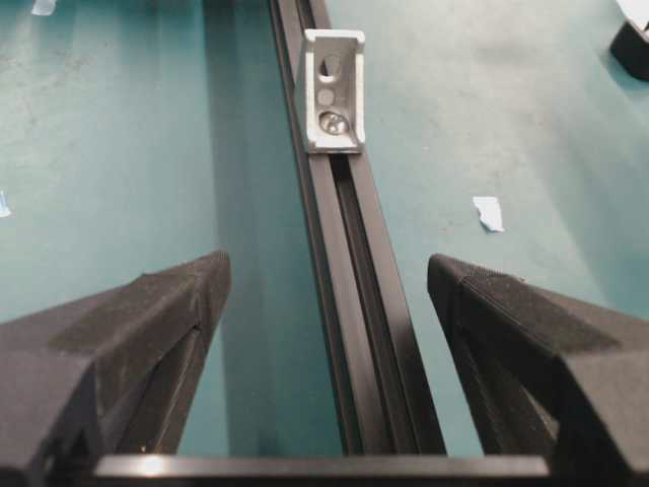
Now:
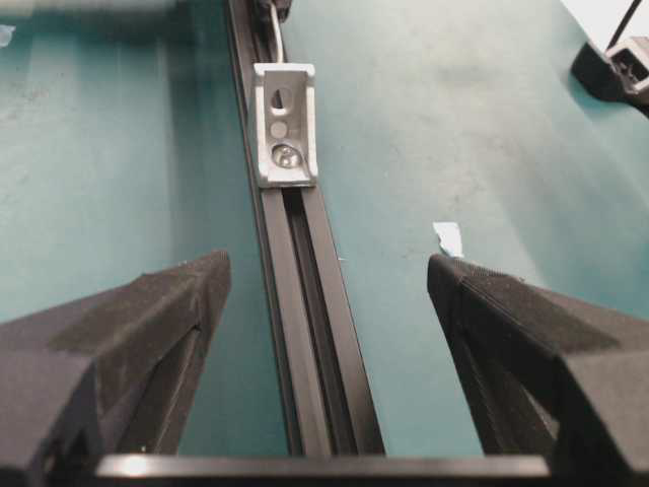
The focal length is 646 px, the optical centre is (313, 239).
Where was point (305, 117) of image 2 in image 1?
[354, 84]
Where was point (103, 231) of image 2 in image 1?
[149, 196]
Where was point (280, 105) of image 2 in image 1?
[326, 72]
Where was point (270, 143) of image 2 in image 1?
[317, 110]
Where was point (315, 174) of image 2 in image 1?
[363, 141]
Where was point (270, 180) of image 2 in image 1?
[317, 146]
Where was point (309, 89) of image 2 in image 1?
[359, 57]
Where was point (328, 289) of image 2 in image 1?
[376, 254]
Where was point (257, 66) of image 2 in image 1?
[307, 32]
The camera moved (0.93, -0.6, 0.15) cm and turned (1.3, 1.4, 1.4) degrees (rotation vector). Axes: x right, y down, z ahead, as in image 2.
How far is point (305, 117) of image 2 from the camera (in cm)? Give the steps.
Match in image 1: (354, 84)
Lens distortion: small
Without the rotation = (354, 84) rotated by (-1.3, -1.4, -1.4) degrees = (334, 99)
Parallax in x = 334 - 305 = 29 px
Pixels from centre = 334 - 313 = 21 px
Depth = (focal length * move right - pixels from centre * move ahead) / parallax = (646 * 0.93 - 21 * 0.15) / 29 = (600.78 - 3.15) / 29 = 597.63 / 29 = 20.6 cm
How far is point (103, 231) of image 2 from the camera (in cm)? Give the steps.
Match in image 1: (149, 196)
Lens distortion: small
Without the rotation = (149, 196) rotated by (-1.3, -1.4, -1.4) degrees = (131, 215)
Parallax in x = 131 - 103 = 28 px
Pixels from centre = 131 - 313 = -182 px
Depth = (focal length * move right - pixels from centre * move ahead) / parallax = (646 * 0.93 - (-182) * 0.15) / 28 = (600.78 - (-27.3)) / 28 = 628.08 / 28 = 22.4 cm
